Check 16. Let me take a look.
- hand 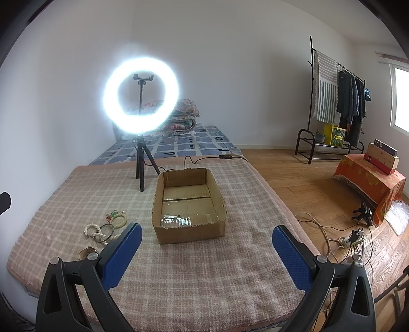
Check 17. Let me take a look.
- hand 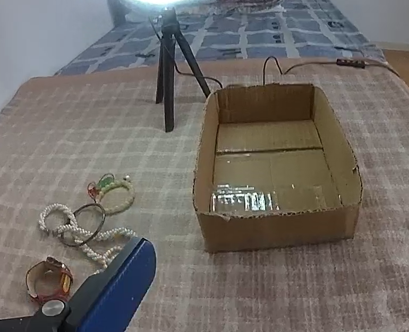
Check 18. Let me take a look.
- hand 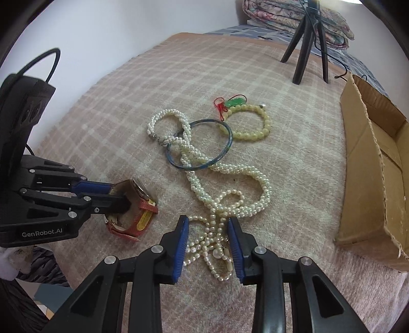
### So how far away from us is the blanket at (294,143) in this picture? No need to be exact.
6 inches

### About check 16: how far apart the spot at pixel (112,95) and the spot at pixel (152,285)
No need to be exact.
23 inches

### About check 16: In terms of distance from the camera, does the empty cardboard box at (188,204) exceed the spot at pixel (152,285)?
Yes

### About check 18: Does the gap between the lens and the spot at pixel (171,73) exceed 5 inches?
Yes

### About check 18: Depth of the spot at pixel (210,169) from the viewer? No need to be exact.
6 inches

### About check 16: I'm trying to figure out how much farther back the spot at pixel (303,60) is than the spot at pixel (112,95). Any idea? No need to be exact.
40 inches

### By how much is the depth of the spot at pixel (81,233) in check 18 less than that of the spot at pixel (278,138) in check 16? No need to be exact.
73 inches

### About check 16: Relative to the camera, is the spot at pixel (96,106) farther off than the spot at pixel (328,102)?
No

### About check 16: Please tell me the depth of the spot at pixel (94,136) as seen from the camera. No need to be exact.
35 inches

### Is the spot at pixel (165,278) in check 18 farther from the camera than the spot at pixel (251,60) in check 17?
No

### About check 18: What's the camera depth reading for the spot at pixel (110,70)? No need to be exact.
14 inches

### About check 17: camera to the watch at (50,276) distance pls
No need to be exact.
14 inches

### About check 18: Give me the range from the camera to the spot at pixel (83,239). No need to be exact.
5 inches

